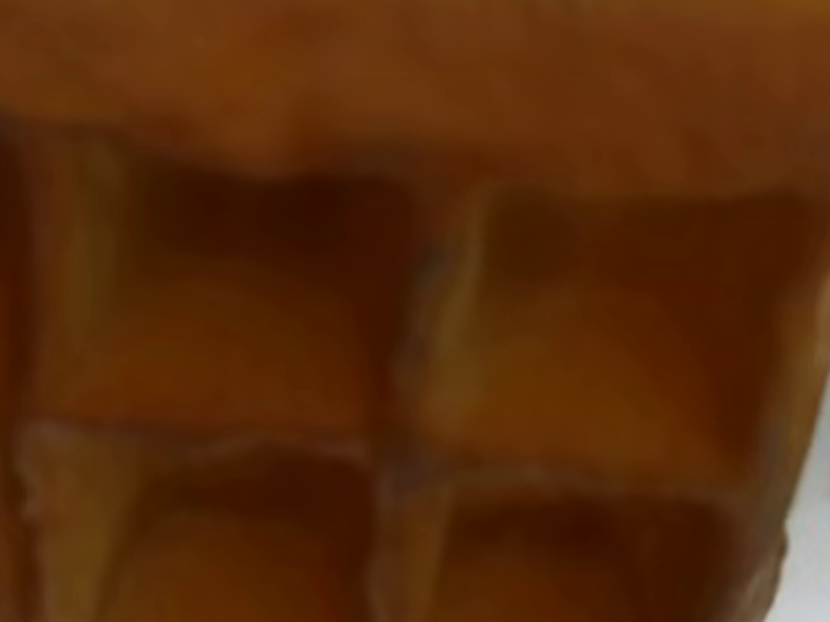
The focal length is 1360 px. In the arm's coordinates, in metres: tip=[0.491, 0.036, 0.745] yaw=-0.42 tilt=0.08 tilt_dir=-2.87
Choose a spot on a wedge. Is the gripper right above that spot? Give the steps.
Wedge: at (314, 540)
Spot straight below the gripper: (346, 466)
Offset right in the picture ≈ -0.002 m
Offset up in the picture ≈ 0.010 m (measured parallel to the ground, though from here the point appears below the landing spot)
Picture right, in the arm's axes = (cos(yaw), sin(yaw)) = (cos(-0.42), sin(-0.42)) = (0.913, -0.408)
Picture up, in the arm's axes = (-sin(yaw), cos(yaw)) = (0.408, 0.913)
Move = offset right * picture right + offset up * picture up = -0.002 * (0.913, -0.408) + 0.010 * (0.408, 0.913) = (0.002, 0.010) m
Goal = tip + move = (0.491, 0.036) + (0.002, 0.010) = (0.493, 0.046) m
Distance to move = sqrt(0.002^2 + 0.010^2) = 0.010 m
Lined up (within 0.02 m)? 0.010 < 0.02, so yes
